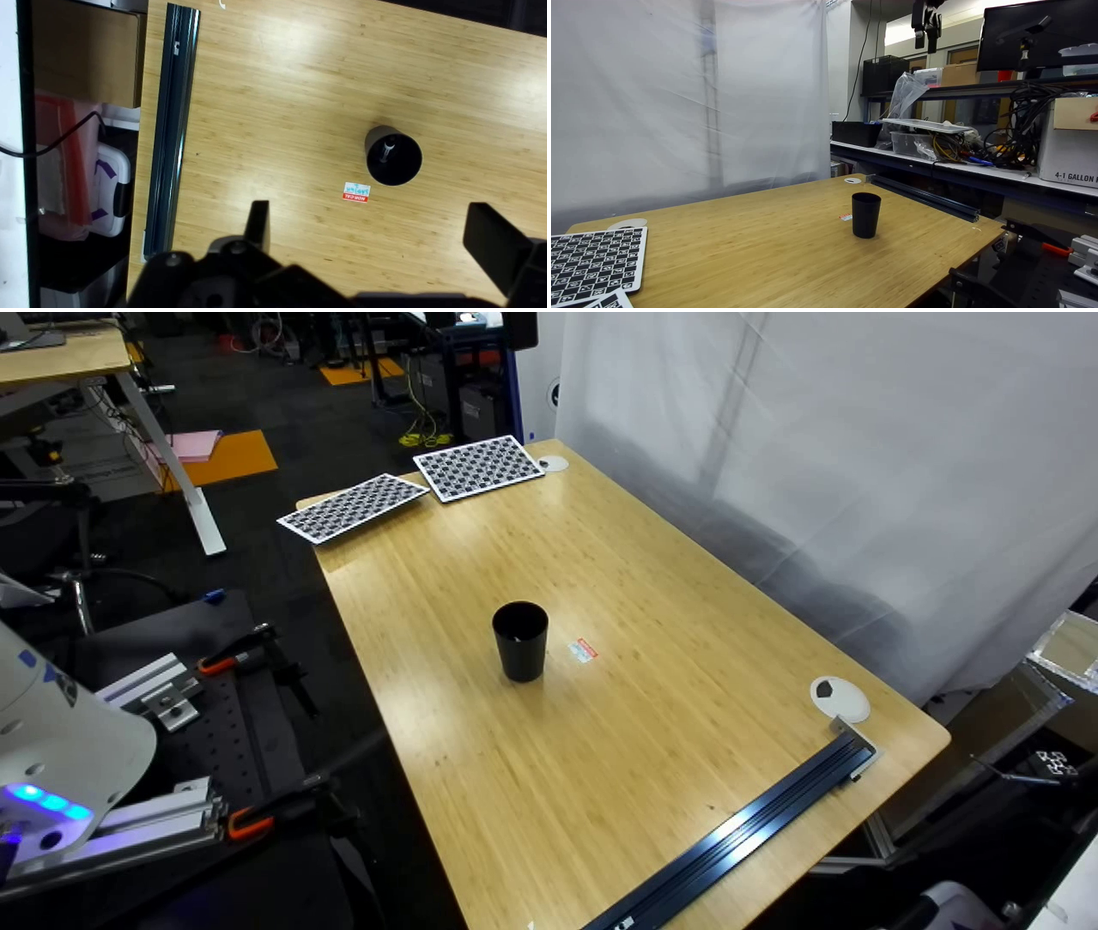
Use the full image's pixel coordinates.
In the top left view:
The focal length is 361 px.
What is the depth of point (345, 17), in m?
0.640
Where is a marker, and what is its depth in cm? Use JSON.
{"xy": [388, 149], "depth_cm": 64.7}
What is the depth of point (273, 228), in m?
0.783
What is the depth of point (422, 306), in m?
0.092
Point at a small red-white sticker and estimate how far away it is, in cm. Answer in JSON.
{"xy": [356, 192], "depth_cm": 74.5}
